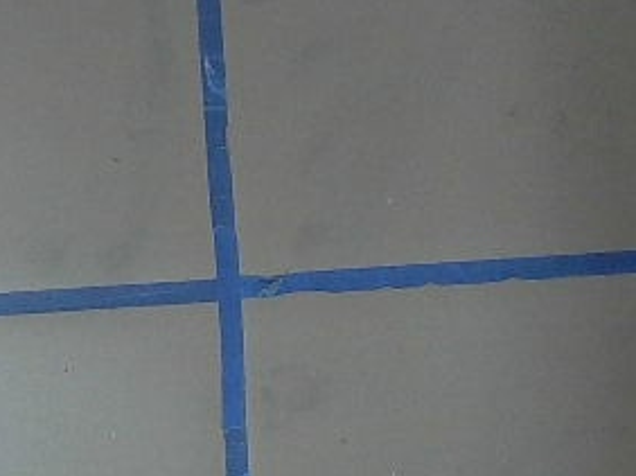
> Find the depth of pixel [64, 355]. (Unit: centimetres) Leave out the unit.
44.7
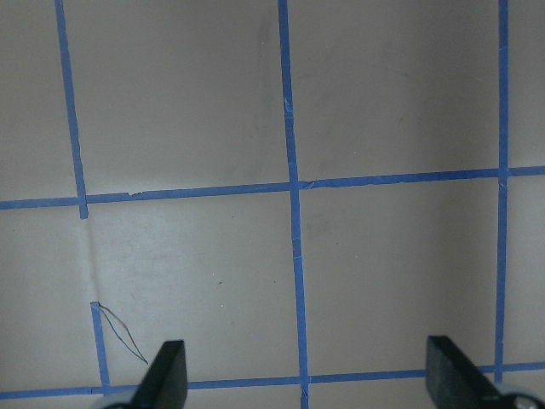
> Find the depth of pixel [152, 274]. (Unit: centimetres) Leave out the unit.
47.2
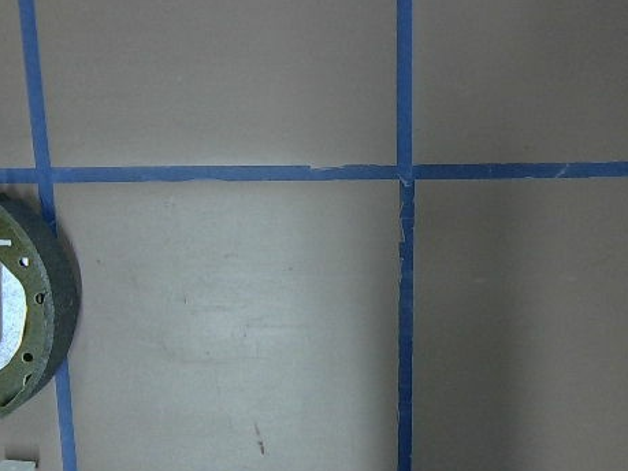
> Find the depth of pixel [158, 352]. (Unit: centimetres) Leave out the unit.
44.7
